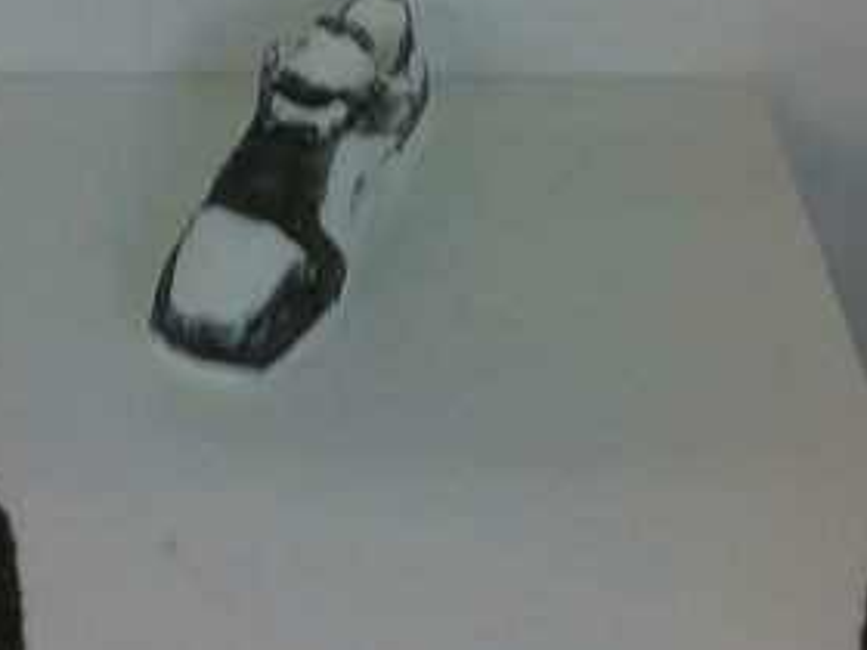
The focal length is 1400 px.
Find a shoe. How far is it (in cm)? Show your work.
Position in the image: (255, 273)
Edges: (232, 153), (364, 215)
Apparent span = √((364 - 232)² + (215 - 153)²) = 146 px
Actual span ≈ 5.0 cm
Distance from the camera = focal length · actual span / apparent span = 1400 · 5.0 / 146 = 47.9 cm
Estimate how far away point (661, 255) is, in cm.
52.6
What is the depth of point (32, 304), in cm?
49.8
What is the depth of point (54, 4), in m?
0.56
